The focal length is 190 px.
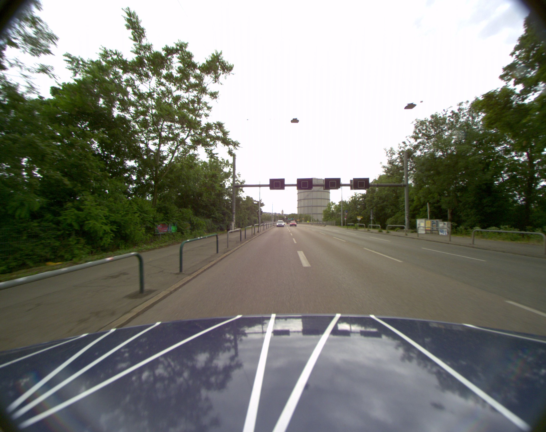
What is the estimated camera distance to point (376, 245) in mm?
11884

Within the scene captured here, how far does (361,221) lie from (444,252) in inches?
1519

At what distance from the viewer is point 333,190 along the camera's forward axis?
22.5 meters

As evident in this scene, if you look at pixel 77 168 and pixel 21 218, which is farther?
pixel 77 168

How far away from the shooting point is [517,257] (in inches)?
331

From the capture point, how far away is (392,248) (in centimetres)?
1092

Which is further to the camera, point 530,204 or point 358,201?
point 358,201

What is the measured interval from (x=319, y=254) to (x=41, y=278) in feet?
30.3

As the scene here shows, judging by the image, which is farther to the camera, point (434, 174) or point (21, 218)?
point (434, 174)

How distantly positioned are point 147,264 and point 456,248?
15985 millimetres

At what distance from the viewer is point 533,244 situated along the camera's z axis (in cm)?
1165

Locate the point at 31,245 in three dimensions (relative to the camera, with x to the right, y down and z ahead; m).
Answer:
(-7.82, 0.88, 6.17)

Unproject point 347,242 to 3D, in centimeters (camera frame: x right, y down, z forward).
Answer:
(497, 166, 1305)

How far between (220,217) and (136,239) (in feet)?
40.6

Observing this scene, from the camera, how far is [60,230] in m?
7.58

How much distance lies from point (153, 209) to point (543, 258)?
20163mm

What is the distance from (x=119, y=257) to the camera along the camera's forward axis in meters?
7.61

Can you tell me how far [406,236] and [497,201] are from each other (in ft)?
52.8

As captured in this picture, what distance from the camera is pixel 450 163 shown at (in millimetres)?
18505

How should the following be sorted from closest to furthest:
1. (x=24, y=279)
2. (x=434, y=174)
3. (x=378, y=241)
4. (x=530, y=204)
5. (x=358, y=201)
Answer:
1. (x=24, y=279)
2. (x=378, y=241)
3. (x=434, y=174)
4. (x=530, y=204)
5. (x=358, y=201)

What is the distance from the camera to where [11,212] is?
559 centimetres

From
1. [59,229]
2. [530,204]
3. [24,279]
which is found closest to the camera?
[24,279]

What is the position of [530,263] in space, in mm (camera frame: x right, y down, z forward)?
(9994, 1752, 7477)
